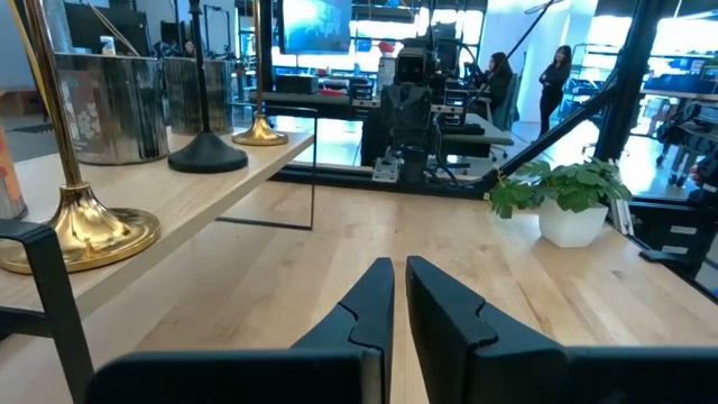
Only counting the approach direction, the gold stem @ (x=38, y=35) is forward of the fingertip plane by sixty-seven millimetres.
The along-axis distance from the fingertips to the black holder @ (x=208, y=156) works out to two hundred eleven millimetres.
In the wrist camera image, the vertical offset of the gold stem @ (x=38, y=35) from the gripper's pointing line is seventy-one millimetres up.
